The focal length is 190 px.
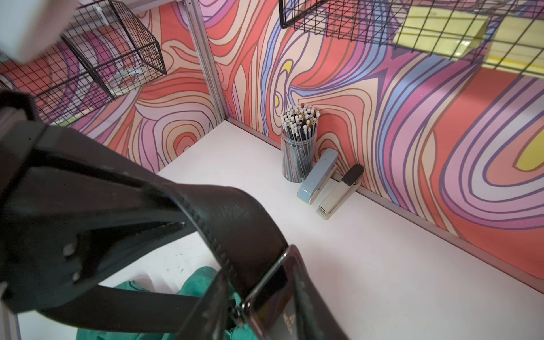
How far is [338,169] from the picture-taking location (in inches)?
21.72

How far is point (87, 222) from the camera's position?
0.073 meters

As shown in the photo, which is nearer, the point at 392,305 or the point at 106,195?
the point at 106,195

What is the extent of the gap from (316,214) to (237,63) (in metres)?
0.467

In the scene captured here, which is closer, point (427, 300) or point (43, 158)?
point (43, 158)

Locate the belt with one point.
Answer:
[241,224]

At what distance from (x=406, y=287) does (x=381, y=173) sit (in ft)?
0.757

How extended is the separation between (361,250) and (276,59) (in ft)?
1.531

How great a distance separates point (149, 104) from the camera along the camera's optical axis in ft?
1.869

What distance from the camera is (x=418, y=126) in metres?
0.365

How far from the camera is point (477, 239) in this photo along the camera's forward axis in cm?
40.6

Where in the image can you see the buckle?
(274, 294)

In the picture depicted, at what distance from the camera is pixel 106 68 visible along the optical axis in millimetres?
428

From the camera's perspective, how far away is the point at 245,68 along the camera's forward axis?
0.567 metres

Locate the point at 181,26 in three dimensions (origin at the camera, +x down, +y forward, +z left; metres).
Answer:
(-0.381, 0.542, 0.232)

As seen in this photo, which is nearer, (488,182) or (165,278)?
(488,182)

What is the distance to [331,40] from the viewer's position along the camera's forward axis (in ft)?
1.235

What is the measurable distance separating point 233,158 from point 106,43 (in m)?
0.398

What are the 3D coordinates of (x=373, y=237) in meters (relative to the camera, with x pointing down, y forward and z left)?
(0.142, 0.431, -0.252)
